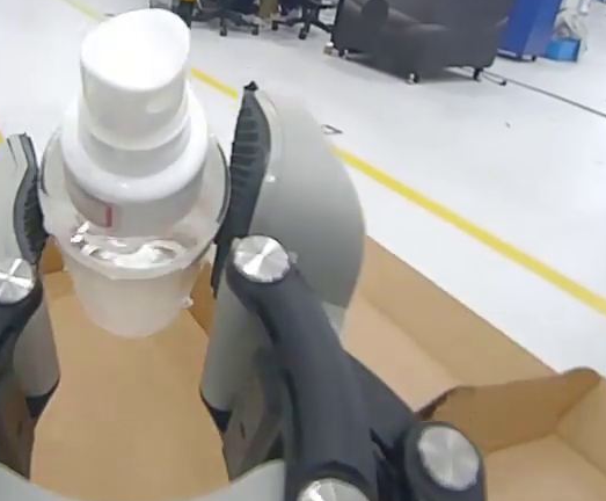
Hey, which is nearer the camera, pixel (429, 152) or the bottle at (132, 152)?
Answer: the bottle at (132, 152)
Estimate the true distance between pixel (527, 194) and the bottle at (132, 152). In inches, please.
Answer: 94.7 in
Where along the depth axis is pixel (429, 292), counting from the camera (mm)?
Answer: 619 mm
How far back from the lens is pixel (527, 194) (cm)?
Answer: 232.6 cm
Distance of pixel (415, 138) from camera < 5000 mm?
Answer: yes
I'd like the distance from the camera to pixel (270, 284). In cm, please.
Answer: 9.0 cm
